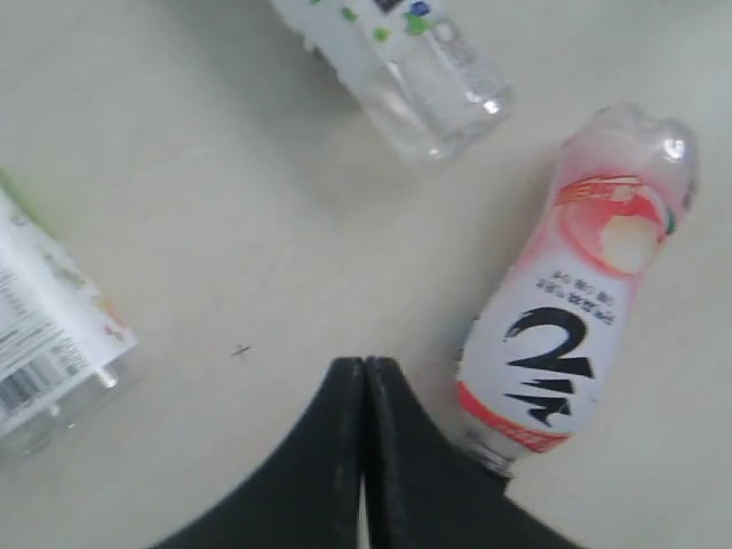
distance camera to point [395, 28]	248 millimeters.
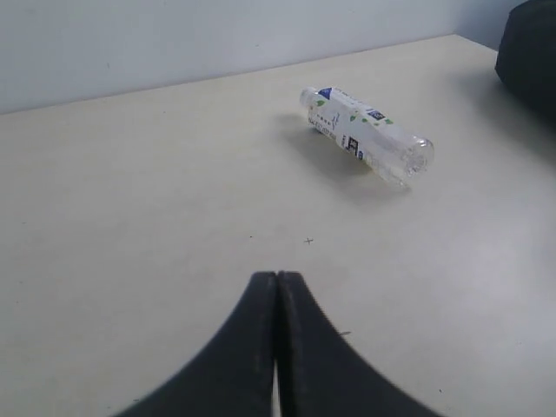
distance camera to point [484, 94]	745 millimeters.
